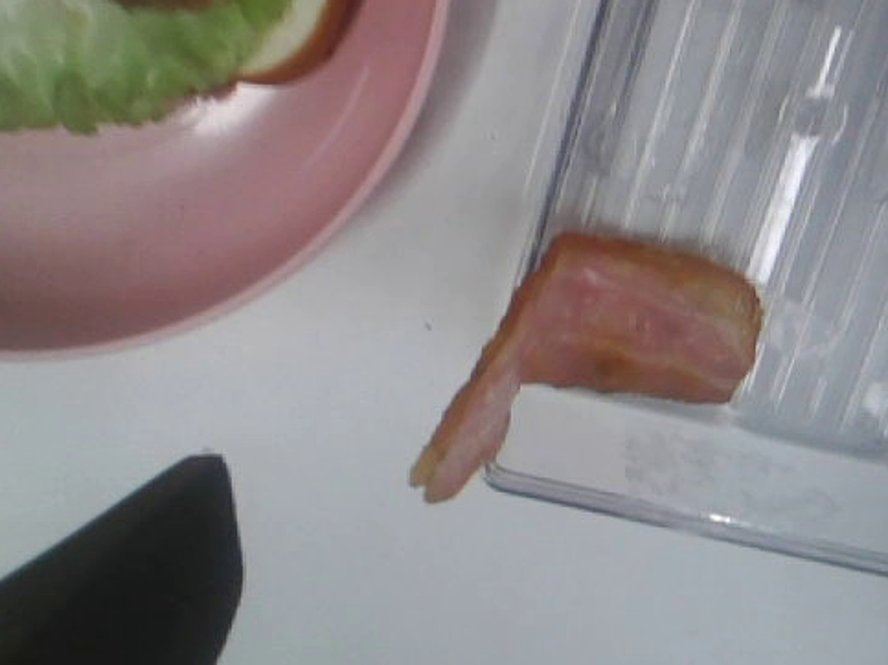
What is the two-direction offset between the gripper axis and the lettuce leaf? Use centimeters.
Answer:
left 10.5 centimetres / up 4.2 centimetres
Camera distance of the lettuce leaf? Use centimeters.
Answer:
around 20.3 centimetres
